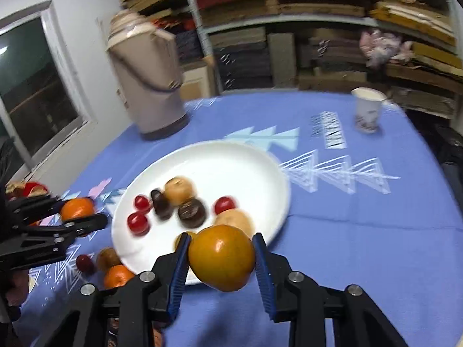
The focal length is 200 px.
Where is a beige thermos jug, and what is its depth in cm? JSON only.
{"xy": [142, 50], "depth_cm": 37.6}
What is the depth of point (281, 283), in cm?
7.1
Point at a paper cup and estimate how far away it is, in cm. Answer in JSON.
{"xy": [368, 99], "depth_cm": 28.5}
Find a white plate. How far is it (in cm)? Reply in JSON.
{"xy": [246, 173], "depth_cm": 31.4}
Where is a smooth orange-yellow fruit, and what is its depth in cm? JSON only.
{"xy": [220, 254], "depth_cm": 9.2}
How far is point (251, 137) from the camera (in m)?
0.416
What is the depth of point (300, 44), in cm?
108.8
